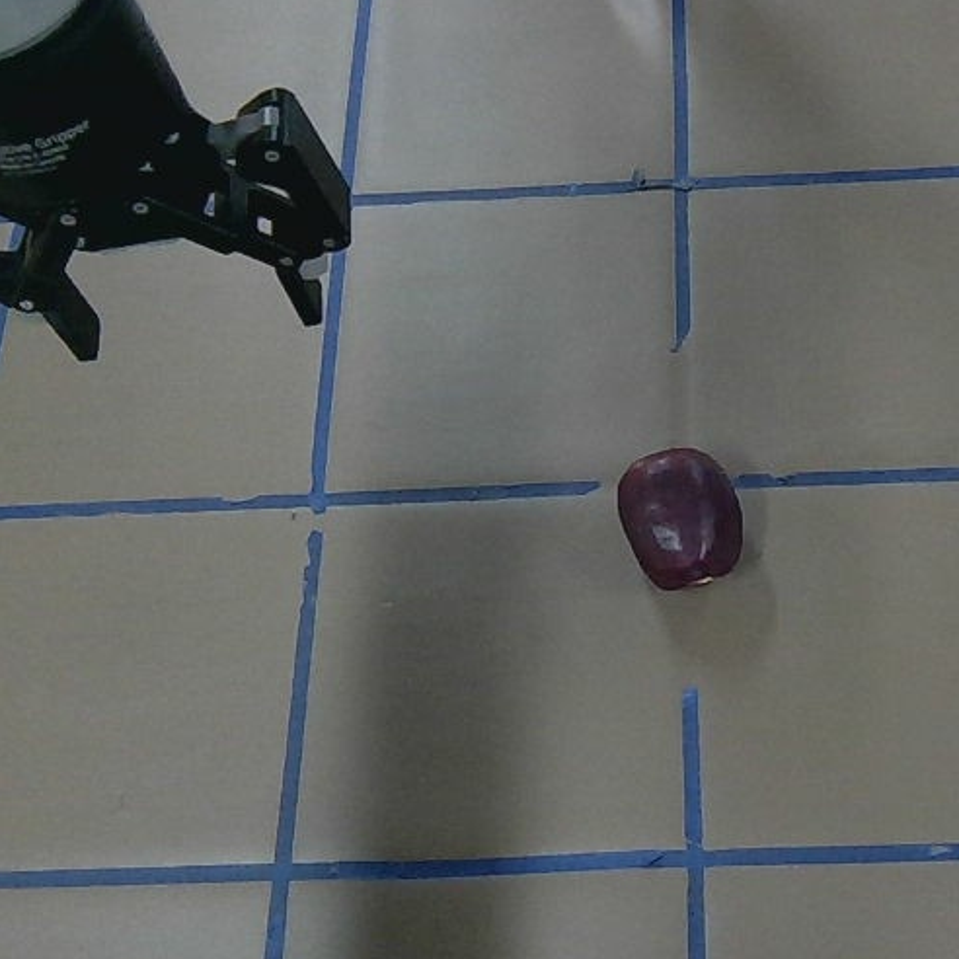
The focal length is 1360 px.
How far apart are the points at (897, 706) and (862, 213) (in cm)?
35.6
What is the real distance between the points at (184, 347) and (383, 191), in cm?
18.1
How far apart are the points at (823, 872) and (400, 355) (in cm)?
44.6
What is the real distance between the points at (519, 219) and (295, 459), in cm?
23.6
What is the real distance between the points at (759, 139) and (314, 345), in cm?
35.2
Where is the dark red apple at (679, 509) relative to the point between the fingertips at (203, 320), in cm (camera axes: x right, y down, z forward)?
19.7, 7.7, 25.0
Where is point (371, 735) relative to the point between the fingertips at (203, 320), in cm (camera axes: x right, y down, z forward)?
1.0, 21.5, 27.5
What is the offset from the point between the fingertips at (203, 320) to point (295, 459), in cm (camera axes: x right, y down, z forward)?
-5.7, 4.4, 35.6
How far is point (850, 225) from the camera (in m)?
0.954
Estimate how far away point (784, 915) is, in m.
0.770
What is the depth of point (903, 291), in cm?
93.9
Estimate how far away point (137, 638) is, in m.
0.860
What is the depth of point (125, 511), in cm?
89.8
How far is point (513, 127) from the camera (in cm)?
100.9
